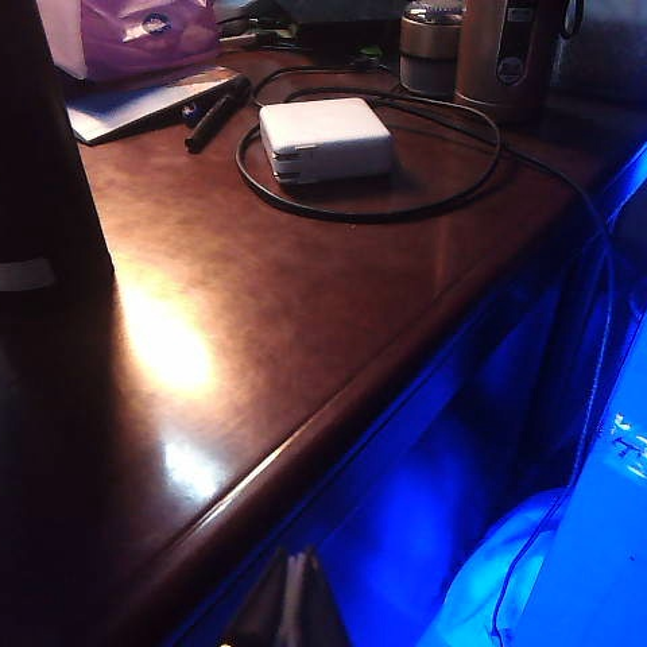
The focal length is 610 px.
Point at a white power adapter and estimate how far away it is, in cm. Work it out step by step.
Location: (328, 138)
Endpoints: (264, 146), (389, 134)
Apparent size = sqrt((389 - 264)^2 + (146 - 134)^2) = 126 px
Actual size: about 8.3 cm
Depth = focal length * actual size / apparent size = 610 * 8.3 / 126 = 40.2 cm
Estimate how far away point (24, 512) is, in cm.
21.3
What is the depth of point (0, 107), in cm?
24.5
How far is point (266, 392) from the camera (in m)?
0.26
